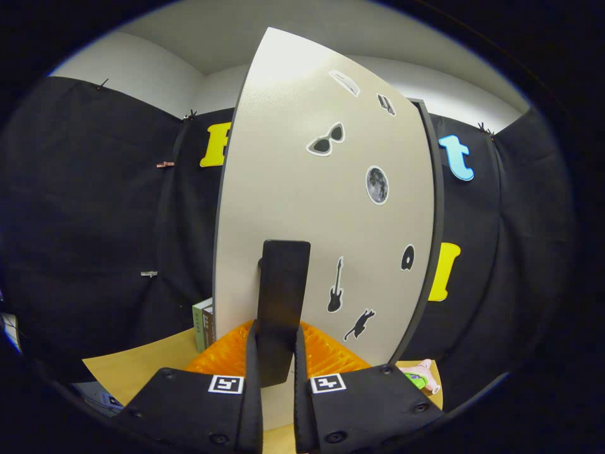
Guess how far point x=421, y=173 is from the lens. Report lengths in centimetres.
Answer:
29.6 cm
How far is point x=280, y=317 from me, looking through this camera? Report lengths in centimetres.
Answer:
11.9 cm
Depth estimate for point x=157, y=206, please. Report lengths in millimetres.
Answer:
944 mm
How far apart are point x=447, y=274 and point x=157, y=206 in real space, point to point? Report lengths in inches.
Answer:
60.7 in
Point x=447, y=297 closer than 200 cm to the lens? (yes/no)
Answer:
yes
